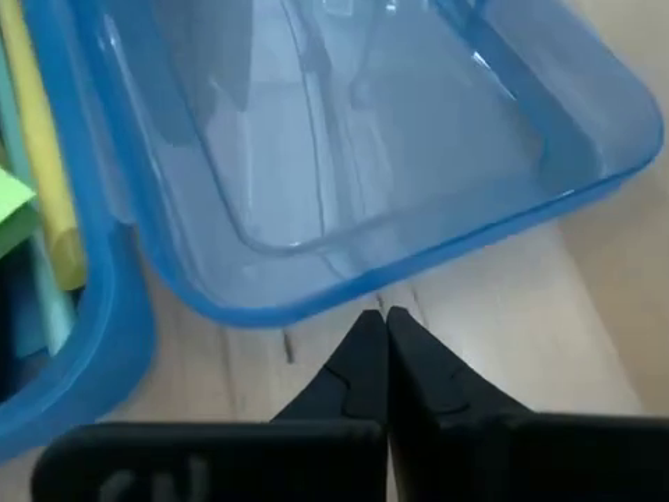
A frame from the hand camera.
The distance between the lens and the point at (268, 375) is 11.3 centimetres.
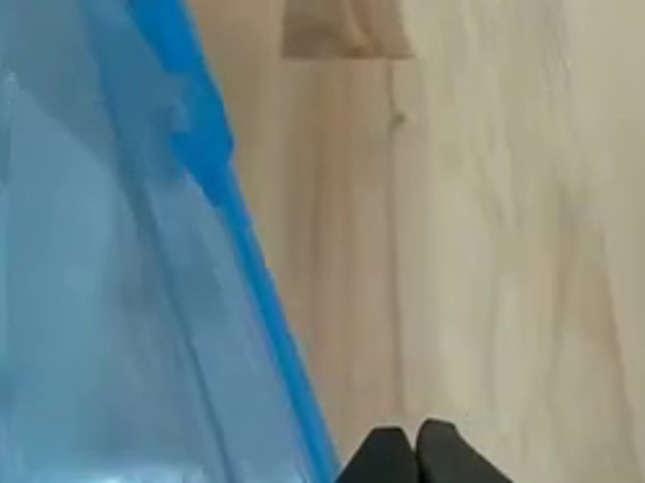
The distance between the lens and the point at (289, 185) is 23.5 centimetres.
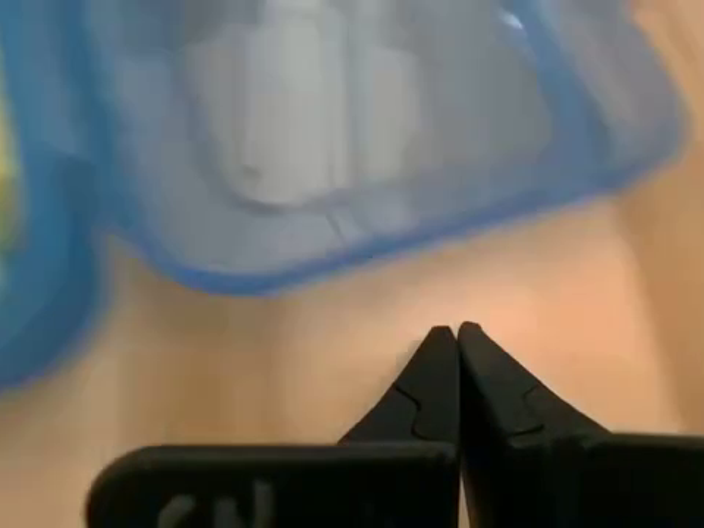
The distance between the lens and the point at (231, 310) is 11.8 centimetres.
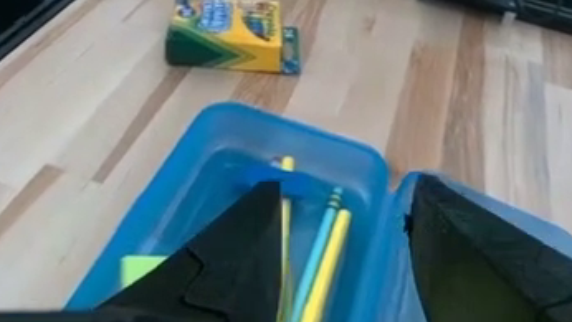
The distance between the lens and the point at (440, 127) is 44.6 centimetres.
